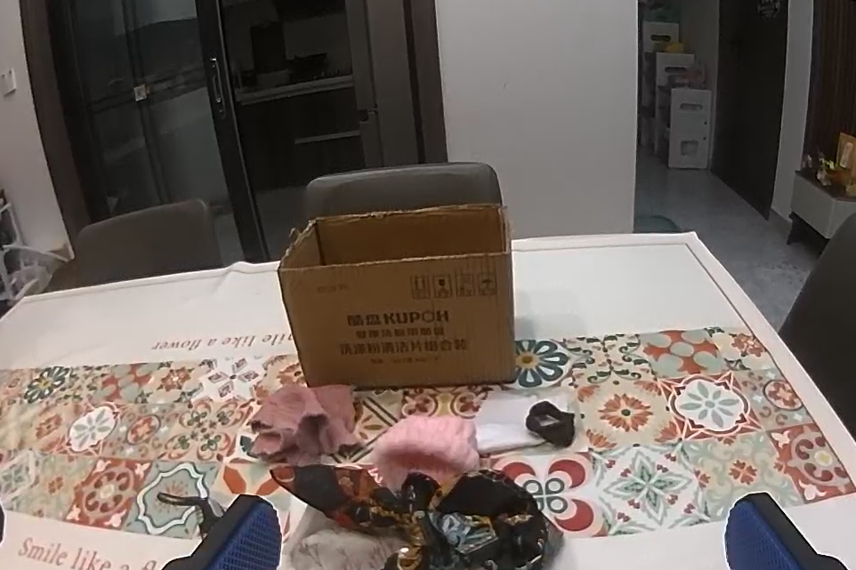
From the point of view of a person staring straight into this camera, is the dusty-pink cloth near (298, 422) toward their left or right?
Right
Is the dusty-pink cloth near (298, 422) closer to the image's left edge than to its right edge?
Yes
